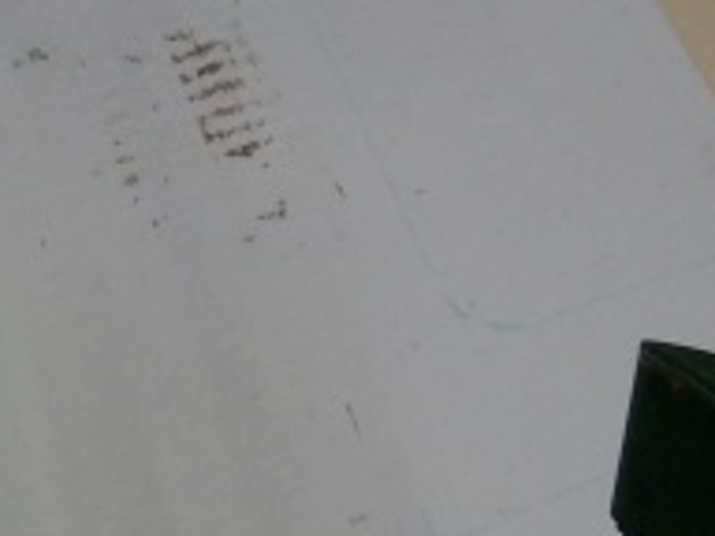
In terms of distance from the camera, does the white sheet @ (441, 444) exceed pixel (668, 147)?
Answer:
No
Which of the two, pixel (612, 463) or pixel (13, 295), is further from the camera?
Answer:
Pixel (612, 463)
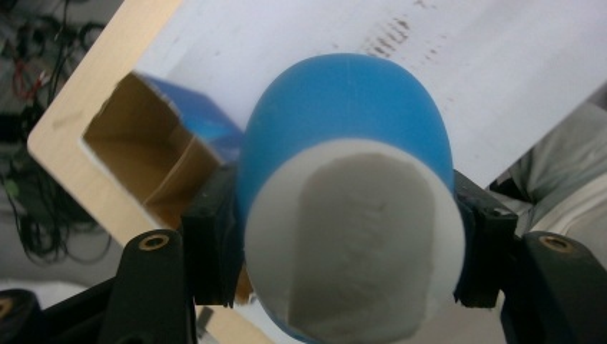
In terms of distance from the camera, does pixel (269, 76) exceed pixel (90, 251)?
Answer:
No
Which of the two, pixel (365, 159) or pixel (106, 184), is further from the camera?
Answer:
Pixel (106, 184)
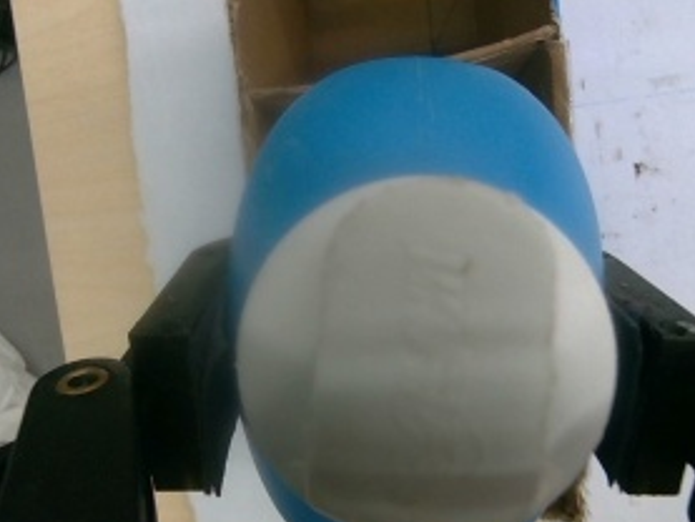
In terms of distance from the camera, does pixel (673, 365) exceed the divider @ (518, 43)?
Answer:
No
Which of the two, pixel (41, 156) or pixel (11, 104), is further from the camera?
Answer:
Pixel (11, 104)
